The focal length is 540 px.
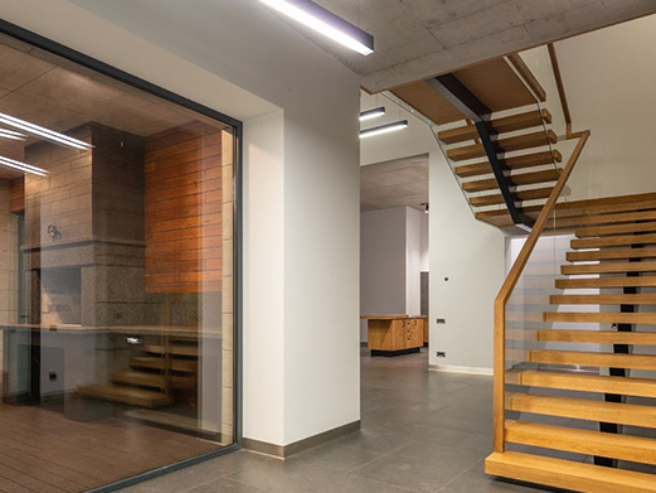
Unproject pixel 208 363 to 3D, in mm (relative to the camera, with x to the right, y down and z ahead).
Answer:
(-961, 935, 4149)

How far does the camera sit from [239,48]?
12.6ft

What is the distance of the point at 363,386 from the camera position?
25.4 feet

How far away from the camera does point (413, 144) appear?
1005cm

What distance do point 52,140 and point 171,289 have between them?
1.35m

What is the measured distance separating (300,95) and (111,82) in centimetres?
157

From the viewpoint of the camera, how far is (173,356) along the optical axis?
3.94m

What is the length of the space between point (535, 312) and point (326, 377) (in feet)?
6.05

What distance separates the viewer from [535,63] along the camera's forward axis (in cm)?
743

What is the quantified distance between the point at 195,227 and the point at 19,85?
162cm

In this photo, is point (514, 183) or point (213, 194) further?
point (514, 183)

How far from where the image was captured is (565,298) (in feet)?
18.2

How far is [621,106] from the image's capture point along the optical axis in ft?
28.8

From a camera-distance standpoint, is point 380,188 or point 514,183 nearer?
point 514,183

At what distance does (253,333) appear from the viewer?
13.9 ft

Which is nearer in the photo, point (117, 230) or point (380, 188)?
point (117, 230)

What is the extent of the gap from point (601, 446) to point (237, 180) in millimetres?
3163

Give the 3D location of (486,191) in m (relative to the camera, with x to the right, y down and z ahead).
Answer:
(2.40, -0.82, 8.97)

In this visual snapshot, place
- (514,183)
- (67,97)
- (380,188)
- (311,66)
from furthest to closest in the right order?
1. (380,188)
2. (514,183)
3. (311,66)
4. (67,97)

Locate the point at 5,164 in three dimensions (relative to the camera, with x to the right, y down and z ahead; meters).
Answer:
(-1.75, -0.45, 2.77)

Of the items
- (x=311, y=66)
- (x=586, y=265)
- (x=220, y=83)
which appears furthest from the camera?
(x=586, y=265)

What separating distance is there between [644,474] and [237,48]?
3781 mm

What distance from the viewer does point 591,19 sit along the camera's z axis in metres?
4.53
